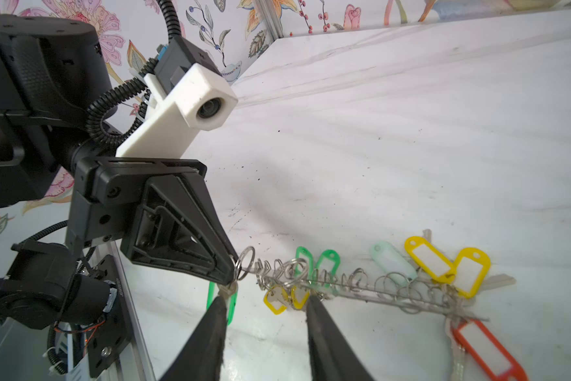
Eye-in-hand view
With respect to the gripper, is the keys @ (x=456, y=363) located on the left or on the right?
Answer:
right
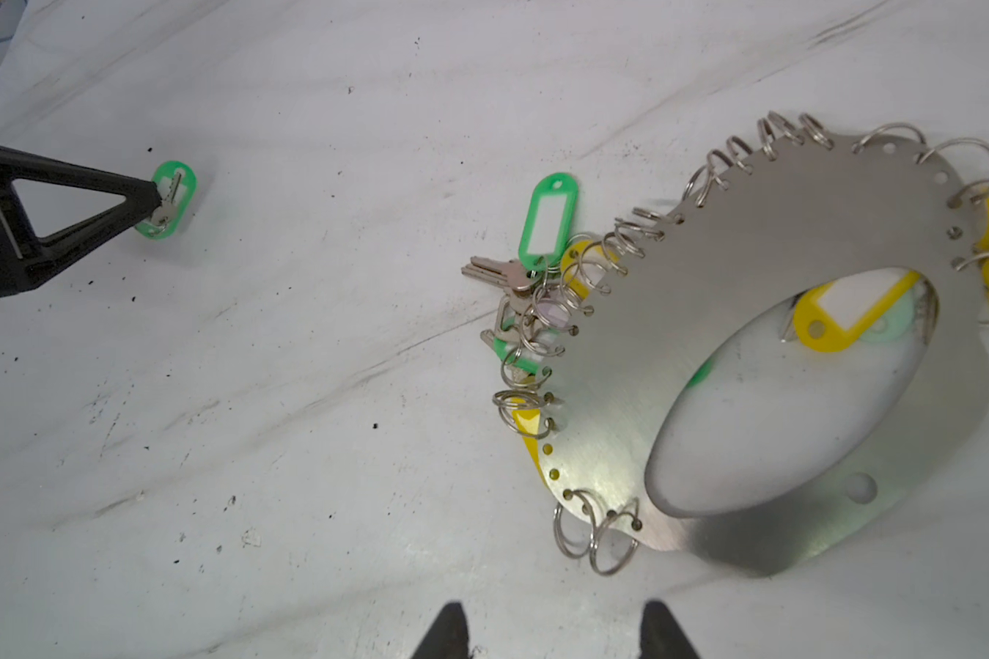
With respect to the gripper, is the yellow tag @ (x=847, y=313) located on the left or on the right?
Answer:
right
